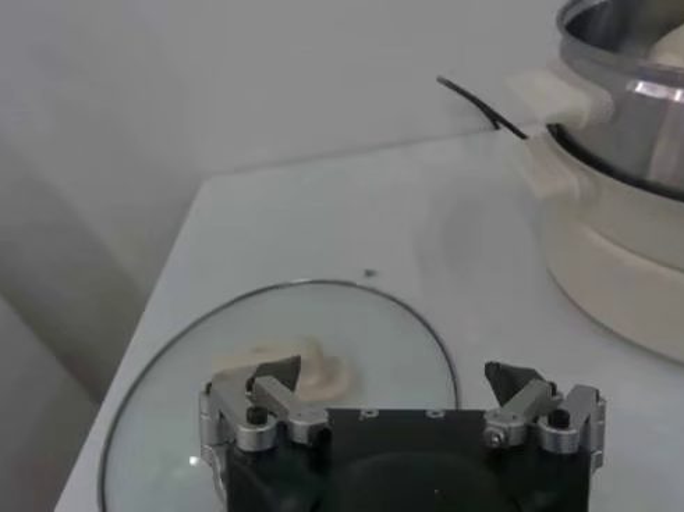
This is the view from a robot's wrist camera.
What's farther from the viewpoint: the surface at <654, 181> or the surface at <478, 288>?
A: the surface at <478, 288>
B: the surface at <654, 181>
A
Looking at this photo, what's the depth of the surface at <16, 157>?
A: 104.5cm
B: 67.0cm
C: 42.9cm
B
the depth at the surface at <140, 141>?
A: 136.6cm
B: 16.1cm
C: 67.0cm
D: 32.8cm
C
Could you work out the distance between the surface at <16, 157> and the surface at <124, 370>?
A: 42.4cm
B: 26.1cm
A
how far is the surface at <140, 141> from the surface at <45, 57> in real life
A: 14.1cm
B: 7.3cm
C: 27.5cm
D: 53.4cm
A
